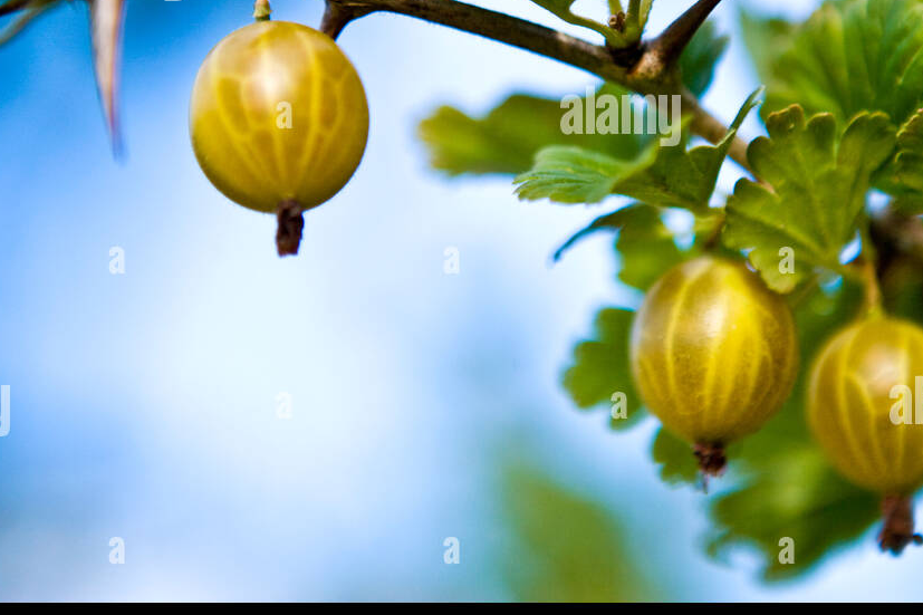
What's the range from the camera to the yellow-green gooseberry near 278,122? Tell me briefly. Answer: Estimated at 13 centimeters.
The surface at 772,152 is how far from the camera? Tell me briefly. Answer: I'd estimate 14 centimeters.
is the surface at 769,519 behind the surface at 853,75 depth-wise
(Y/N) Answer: Y.
